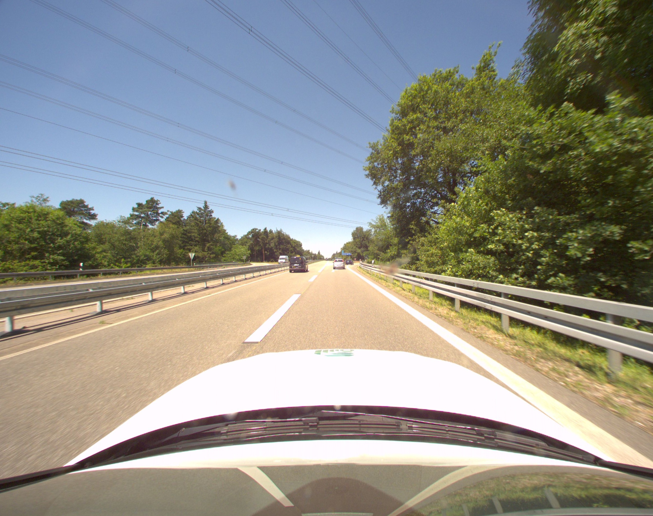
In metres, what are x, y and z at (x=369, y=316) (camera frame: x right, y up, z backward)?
(1.00, -1.54, -6.39)

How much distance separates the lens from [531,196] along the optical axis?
7490 millimetres

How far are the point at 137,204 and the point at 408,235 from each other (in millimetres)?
76068

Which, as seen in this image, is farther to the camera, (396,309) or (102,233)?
(102,233)

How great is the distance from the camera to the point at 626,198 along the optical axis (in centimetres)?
488

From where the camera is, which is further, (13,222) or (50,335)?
(13,222)

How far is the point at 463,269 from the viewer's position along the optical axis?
27.9 ft

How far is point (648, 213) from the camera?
4.84 m

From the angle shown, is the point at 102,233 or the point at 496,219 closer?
the point at 496,219

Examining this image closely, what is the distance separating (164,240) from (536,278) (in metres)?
69.8

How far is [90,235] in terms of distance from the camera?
46040 mm

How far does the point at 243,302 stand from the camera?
341 inches

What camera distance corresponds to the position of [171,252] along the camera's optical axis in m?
62.4

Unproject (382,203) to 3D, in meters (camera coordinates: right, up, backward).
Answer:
(4.97, 5.04, -23.45)

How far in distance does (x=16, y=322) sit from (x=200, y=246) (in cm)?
6514

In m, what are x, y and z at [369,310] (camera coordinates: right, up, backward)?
(1.13, -1.55, -7.09)

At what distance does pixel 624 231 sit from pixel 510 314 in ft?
10.2

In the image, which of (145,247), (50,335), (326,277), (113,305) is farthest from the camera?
(145,247)

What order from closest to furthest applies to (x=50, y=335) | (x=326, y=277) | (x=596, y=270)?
(x=50, y=335) → (x=596, y=270) → (x=326, y=277)

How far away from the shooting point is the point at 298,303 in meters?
8.40

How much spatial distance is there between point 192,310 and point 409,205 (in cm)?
2047

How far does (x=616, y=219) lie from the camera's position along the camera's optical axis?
526 cm

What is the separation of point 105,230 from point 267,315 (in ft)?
189
